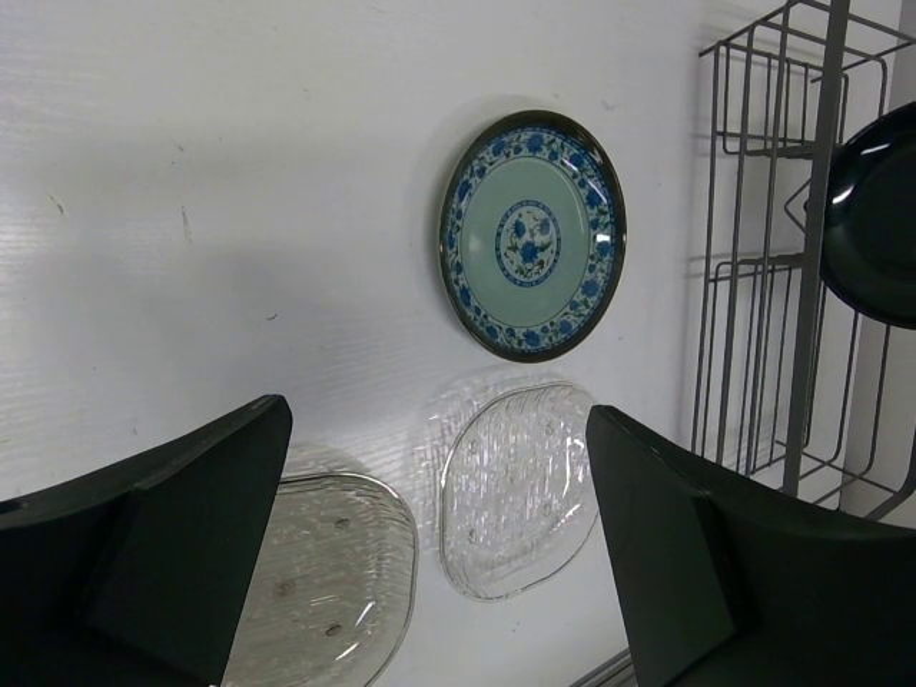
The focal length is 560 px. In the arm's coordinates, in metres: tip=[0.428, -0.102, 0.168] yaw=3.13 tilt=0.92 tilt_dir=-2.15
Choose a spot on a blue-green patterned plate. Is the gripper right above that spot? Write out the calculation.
Blue-green patterned plate: at (531, 236)
Where the gripper would land: (266, 344)
Offset right in the picture: about 0.166 m
Offset up in the picture: about 0.057 m
Picture right, in the arm's axes = (cos(yaw), sin(yaw)) = (cos(3.13), sin(3.13)) = (-1.000, 0.012)
Picture up, in the arm's axes = (-sin(yaw), cos(yaw)) = (-0.012, -1.000)
Move = offset right * picture right + offset up * picture up = 0.166 * (-1.000, 0.012) + 0.057 * (-0.012, -1.000) = (-0.167, -0.055) m
New position = tip + move = (0.428, -0.102) + (-0.167, -0.055) = (0.261, -0.157) m
Length of the move = sqrt((-0.167)^2 + (-0.055)^2) = 0.176 m
Lined up (within 0.02 m)? 0.176 >= 0.02, so no
